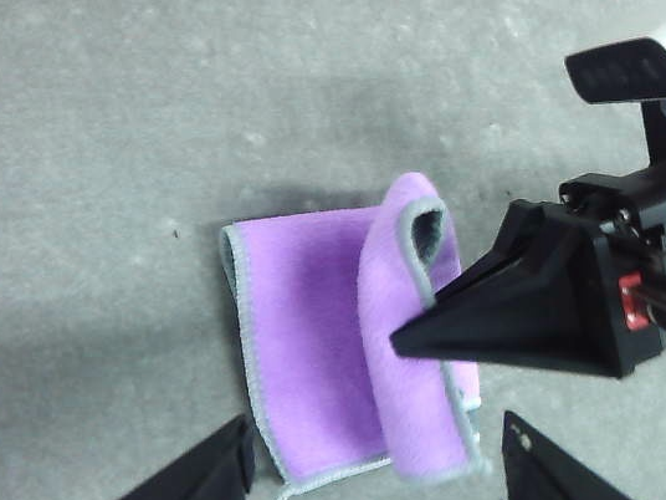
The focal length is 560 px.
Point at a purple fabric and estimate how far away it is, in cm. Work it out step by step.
Pixel: (326, 281)
Opposite edges: (332, 212), (381, 461)
Apparent size = √((381 − 332)² + (461 − 212)²) = 254 px
Physical size ≈ 12.4 cm
Distance from the camera = focal length × physical size ÷ apparent size = 560 × 12.4 ÷ 254 = 27.3 cm
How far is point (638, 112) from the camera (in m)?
0.486
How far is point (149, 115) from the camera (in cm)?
27.3
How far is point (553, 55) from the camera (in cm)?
44.9
